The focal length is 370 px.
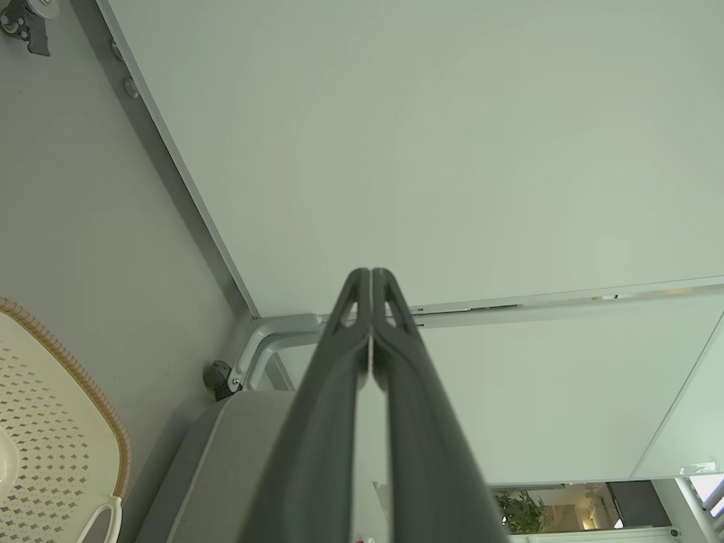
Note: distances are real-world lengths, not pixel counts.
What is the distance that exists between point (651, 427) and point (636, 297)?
577 mm

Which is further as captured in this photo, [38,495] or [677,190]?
[677,190]

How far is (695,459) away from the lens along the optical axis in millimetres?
1209

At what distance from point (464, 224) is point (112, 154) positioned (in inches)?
26.13

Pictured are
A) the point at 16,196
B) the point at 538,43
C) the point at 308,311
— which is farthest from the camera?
the point at 308,311

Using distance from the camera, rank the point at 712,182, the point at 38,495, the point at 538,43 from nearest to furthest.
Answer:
1. the point at 38,495
2. the point at 538,43
3. the point at 712,182

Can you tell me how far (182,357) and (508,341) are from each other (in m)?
0.760

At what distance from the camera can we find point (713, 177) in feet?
2.090

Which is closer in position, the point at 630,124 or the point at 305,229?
the point at 630,124

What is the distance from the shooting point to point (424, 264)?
0.812 m

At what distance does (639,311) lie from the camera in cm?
84.4

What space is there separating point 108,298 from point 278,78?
458 mm

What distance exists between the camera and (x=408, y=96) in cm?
60.4

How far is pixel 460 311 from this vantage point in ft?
2.937

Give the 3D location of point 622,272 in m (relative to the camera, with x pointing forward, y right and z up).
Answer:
(0.788, 0.562, -0.003)

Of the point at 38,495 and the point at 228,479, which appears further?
the point at 228,479

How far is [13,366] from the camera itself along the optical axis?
1.197 ft

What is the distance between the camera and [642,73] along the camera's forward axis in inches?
21.71

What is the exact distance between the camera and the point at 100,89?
60.6cm

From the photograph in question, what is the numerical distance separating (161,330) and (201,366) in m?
0.152

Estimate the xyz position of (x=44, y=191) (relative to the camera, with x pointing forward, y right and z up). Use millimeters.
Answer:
(502, -450, 113)

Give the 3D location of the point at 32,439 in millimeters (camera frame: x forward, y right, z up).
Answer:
(421, -390, -200)

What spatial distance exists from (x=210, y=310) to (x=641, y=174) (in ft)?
3.056
